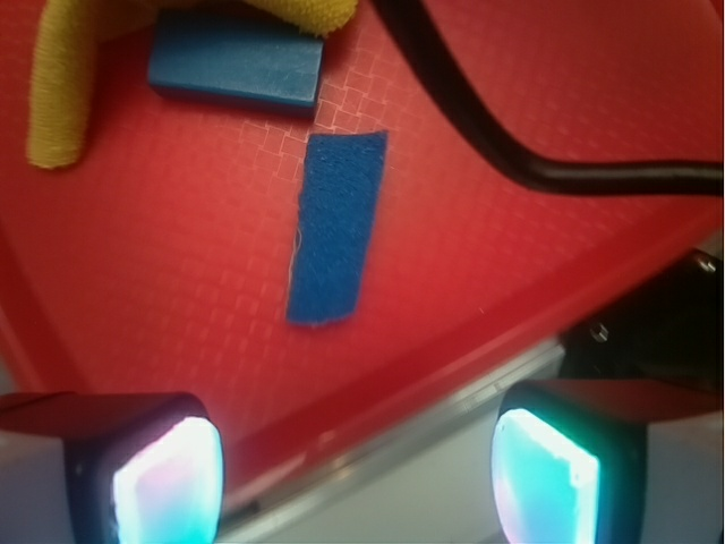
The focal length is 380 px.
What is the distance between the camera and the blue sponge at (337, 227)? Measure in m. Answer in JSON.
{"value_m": 0.139}
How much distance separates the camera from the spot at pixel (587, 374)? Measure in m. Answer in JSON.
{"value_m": 0.161}
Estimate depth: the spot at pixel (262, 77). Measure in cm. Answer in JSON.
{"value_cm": 13.9}
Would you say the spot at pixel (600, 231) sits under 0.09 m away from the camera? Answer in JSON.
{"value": false}
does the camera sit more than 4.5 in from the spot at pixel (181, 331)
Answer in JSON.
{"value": true}
